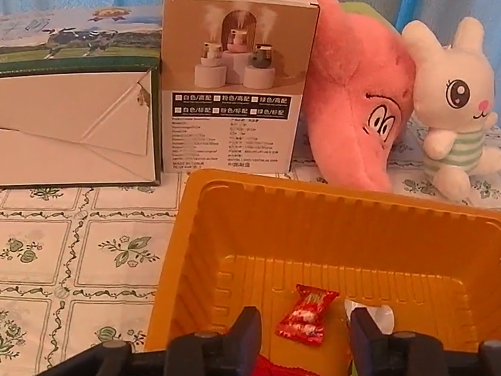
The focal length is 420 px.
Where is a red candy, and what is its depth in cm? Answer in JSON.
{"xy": [301, 324], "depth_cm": 29.3}
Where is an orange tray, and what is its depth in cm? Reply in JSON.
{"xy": [248, 236], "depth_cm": 33.1}
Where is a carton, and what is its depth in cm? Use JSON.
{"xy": [239, 36], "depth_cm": 33.0}
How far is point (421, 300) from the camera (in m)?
0.344
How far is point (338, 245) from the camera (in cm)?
34.1
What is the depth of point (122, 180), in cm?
37.7
